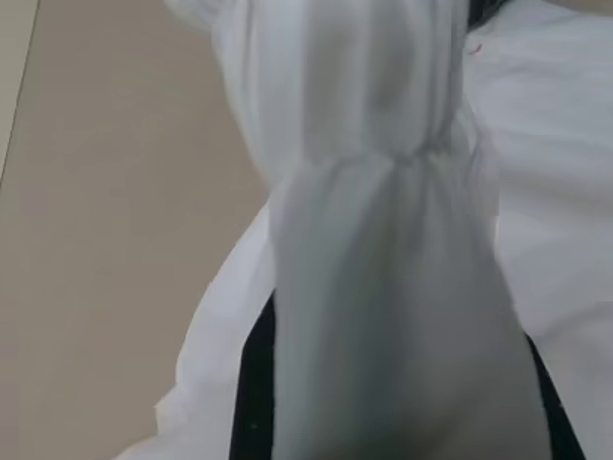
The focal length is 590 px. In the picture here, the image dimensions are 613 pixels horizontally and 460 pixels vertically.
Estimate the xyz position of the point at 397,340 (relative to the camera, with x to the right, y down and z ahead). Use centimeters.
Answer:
(1.2, 1.4, 7.8)

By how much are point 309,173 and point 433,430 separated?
3.8cm

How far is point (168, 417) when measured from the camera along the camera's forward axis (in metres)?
0.21

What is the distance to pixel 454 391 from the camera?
0.08m

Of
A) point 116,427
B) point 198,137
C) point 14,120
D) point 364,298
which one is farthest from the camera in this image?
point 14,120

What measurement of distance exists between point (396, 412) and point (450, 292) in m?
0.02

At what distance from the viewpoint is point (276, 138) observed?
84mm

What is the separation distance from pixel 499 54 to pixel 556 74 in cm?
2.6

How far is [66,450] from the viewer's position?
0.776ft

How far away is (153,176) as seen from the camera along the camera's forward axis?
0.30 meters

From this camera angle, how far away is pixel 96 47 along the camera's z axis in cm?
38.6

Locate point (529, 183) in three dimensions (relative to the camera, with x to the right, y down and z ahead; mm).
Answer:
(83, -18, 219)

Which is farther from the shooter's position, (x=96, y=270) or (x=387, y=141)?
(x=96, y=270)

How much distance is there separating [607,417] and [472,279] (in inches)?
4.99

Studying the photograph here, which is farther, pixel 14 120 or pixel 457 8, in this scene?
pixel 14 120

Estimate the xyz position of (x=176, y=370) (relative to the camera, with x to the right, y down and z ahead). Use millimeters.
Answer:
(-51, 55, 236)

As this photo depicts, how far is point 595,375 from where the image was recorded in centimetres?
18.6

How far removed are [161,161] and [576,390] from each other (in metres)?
0.21

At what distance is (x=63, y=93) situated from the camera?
0.37 metres

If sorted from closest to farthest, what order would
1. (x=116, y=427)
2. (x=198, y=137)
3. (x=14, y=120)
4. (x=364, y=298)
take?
1. (x=364, y=298)
2. (x=116, y=427)
3. (x=198, y=137)
4. (x=14, y=120)

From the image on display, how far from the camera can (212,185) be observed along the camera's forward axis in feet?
0.91

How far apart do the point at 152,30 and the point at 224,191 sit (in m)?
0.16

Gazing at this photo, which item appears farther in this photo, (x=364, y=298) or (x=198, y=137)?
(x=198, y=137)
